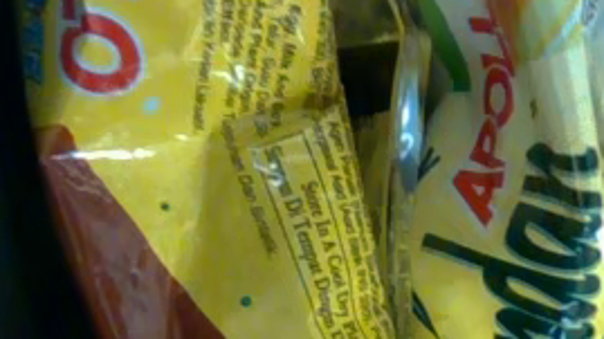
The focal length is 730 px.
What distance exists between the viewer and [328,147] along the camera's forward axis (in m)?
0.081

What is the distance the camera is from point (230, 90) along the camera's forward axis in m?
0.079

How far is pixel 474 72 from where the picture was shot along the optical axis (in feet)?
0.290

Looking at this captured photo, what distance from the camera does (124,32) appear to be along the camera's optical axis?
7.6 centimetres

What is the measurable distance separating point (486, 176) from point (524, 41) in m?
0.016

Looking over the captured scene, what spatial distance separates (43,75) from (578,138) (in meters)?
0.059

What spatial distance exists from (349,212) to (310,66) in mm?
17

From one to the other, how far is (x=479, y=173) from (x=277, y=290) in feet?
0.092

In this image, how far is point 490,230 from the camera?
0.088m

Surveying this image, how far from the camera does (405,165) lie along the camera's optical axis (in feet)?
0.302

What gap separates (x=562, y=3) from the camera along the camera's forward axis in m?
0.083

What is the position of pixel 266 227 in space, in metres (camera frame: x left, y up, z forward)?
(0.004, -0.007, 0.080)

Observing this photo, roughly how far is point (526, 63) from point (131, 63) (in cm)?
4.4

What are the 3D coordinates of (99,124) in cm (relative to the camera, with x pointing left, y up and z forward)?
(2.2, 0.5, 7.7)

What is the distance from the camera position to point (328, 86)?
0.084 meters

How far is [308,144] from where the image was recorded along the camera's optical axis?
0.081 meters

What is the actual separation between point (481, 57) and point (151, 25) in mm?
38

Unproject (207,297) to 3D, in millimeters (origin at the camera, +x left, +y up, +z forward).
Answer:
(11, -14, 81)
